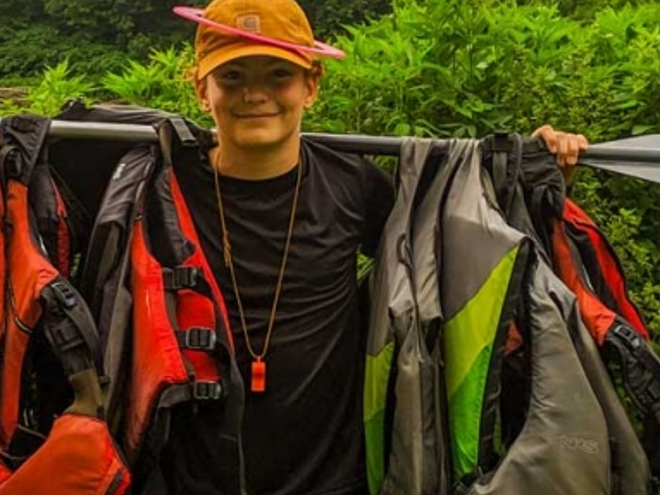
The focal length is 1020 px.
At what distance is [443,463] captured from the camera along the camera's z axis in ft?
6.99

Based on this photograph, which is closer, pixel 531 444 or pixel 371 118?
pixel 531 444

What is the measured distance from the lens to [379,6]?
40.0m

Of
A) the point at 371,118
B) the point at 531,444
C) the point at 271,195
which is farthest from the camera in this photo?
the point at 371,118

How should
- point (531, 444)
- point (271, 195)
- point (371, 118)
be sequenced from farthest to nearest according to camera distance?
point (371, 118), point (271, 195), point (531, 444)

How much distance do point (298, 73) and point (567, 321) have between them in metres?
0.80

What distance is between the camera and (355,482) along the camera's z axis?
2379 millimetres

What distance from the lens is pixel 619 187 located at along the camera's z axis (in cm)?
469

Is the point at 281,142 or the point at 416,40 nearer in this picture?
the point at 281,142

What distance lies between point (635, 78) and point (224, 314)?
310 cm

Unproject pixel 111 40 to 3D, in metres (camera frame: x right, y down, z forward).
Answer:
(-9.69, -9.15, 45.09)

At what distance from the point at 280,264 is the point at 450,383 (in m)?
0.49

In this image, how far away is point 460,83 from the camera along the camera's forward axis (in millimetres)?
4499

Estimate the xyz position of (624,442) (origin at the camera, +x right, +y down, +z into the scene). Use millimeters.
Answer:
(597, 395, 2094)

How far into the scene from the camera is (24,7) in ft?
159

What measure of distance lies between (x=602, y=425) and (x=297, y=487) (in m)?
0.70

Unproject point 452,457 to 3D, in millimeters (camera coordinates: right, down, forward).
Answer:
(255, 438, 2144)

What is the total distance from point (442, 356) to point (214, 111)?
748mm

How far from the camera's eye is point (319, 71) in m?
2.39

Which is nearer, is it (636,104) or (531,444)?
(531,444)

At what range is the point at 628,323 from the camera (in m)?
2.25

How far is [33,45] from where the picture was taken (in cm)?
4353

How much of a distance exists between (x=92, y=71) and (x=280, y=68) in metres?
37.3
